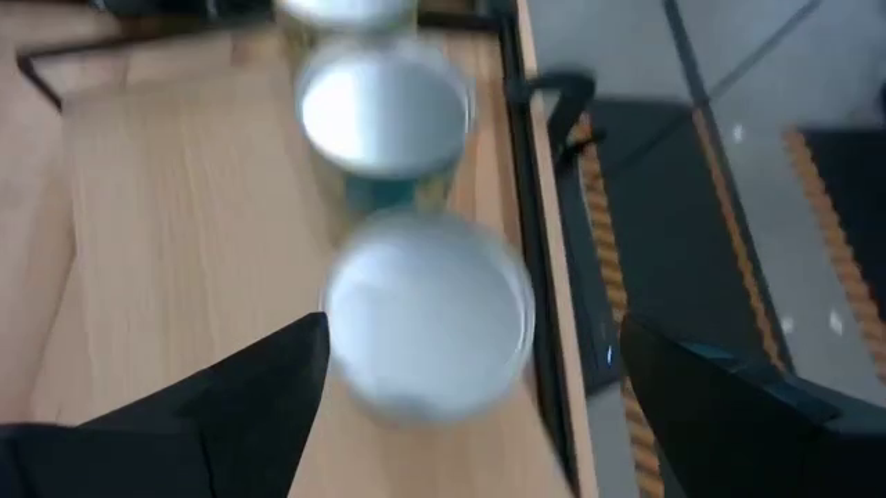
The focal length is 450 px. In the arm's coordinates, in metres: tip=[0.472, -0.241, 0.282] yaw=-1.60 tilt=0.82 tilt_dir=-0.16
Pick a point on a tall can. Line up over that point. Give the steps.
Tall can: pixel (362, 22)
Spot straight below the gripper: (460, 353)
Gap right in the image ≈ -0.040 m
Gap up in the image ≈ 0.134 m
Image right, in the arm's axes = (cos(yaw), sin(yaw)) = (cos(-1.60), sin(-1.60)) = (-0.029, -1.000)
Image up, in the arm's axes = (-sin(yaw), cos(yaw)) = (1.000, -0.029)
Move = gap right × image right + gap up × image up = -0.040 × (-0.029, -1.000) + 0.134 × (1.000, -0.029) = (0.135, 0.036) m
Target = tip + move = (0.472, -0.241) + (0.135, 0.036) = (0.607, -0.205) m
Distance to move = √(0.135² + 0.036²) = 0.140 m
Lined up to begin with (within 0.02 m)? 0.140 ≥ 0.02, so no
